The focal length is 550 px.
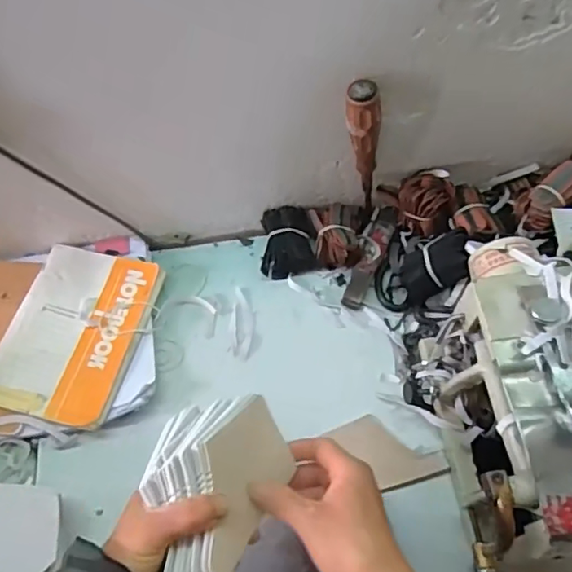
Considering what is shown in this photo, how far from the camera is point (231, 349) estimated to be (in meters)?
0.627

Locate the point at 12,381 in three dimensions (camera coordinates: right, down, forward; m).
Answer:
(-0.291, 0.102, 0.588)

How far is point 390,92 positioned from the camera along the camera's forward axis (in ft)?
1.799

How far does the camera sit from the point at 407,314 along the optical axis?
63.4 centimetres

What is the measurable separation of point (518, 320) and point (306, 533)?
0.811ft

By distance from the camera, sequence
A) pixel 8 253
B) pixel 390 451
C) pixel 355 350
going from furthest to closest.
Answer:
pixel 8 253, pixel 355 350, pixel 390 451

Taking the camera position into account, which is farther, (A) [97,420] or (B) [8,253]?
(B) [8,253]

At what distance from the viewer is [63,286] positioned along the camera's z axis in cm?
64.5

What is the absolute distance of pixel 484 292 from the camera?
0.481 metres

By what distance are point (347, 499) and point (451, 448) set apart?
0.697 feet

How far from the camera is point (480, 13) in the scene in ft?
1.559

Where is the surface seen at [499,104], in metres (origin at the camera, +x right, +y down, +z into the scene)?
(0.232, -0.198, 0.602)

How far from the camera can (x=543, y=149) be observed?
0.667 metres

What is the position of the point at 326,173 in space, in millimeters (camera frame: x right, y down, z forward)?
(46, -129, 633)

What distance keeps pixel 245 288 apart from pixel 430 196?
9.40 inches

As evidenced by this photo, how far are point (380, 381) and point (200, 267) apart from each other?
10.13 inches

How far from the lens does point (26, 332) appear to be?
61.7cm

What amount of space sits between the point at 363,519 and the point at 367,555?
2.1 cm

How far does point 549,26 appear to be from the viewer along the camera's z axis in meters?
0.498

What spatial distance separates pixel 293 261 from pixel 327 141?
14.1 centimetres

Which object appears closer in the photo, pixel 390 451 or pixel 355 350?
pixel 390 451

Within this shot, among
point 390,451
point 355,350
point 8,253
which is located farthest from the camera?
point 8,253

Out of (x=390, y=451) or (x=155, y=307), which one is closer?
(x=390, y=451)
